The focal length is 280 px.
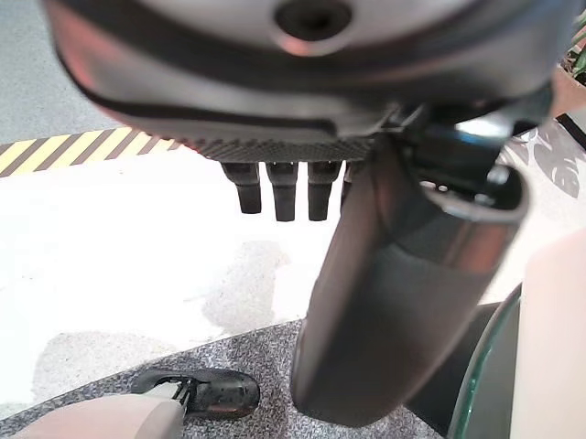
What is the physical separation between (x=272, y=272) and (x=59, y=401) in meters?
0.408

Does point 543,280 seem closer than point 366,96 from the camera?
No

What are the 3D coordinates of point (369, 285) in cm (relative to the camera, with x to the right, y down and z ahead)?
(1.6, 1.3, 6.8)

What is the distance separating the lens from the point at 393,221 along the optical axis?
0.060m

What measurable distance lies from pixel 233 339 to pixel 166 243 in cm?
23.8

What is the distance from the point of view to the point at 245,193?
154 millimetres

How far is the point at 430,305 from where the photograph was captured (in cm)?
6.7

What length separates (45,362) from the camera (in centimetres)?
46.5

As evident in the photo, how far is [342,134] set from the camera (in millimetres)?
61

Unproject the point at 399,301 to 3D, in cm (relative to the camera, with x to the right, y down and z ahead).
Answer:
(2.3, 1.6, 6.8)

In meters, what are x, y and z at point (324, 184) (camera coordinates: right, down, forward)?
(0.011, -0.028, 0.156)

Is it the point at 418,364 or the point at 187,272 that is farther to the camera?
the point at 187,272

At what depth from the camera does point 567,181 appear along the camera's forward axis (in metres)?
1.020

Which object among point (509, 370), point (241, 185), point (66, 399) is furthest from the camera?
point (66, 399)

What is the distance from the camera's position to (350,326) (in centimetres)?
7.6

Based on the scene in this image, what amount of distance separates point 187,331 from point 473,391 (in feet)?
1.563

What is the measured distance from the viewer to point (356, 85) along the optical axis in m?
0.051

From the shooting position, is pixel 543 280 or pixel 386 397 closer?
pixel 386 397

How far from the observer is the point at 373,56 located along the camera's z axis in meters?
0.047

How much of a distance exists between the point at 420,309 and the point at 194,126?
68 millimetres

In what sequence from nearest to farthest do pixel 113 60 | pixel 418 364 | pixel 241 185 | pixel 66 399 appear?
pixel 113 60 < pixel 418 364 < pixel 241 185 < pixel 66 399

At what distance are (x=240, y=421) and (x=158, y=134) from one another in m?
0.557
